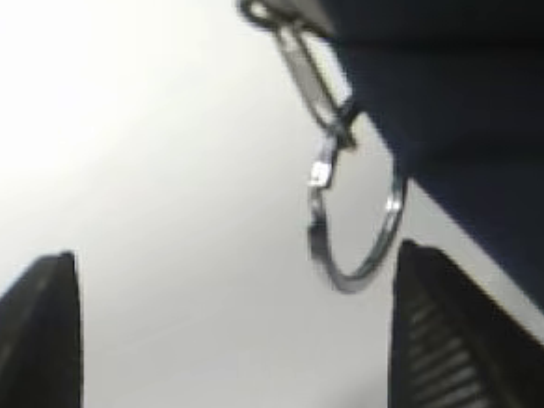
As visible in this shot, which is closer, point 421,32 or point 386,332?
point 421,32

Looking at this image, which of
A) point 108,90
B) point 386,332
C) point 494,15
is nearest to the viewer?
point 494,15

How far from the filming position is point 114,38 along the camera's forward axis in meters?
0.263

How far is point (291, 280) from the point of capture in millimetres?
204

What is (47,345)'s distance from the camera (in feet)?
0.333

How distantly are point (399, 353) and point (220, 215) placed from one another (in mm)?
109

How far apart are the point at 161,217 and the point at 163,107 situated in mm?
34

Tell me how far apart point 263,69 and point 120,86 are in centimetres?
4.3

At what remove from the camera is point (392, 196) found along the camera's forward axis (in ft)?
0.654

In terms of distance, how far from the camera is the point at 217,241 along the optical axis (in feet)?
0.708

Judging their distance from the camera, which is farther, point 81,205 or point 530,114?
point 81,205

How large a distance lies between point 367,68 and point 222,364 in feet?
0.334

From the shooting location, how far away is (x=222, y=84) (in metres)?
0.238

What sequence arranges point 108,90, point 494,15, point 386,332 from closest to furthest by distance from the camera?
point 494,15, point 386,332, point 108,90

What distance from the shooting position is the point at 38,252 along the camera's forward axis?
232 mm

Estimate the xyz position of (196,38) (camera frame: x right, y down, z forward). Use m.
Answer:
(-0.021, -0.046, 0.251)

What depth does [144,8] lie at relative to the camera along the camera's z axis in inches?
10.44

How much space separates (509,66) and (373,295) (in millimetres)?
96

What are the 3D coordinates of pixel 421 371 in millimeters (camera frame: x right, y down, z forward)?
(17, 19, 106)

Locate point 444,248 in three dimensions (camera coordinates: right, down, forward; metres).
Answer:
(0.036, 0.009, 0.195)

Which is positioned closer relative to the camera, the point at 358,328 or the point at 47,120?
the point at 358,328

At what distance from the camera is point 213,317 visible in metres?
0.207

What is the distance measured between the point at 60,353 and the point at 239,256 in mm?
104
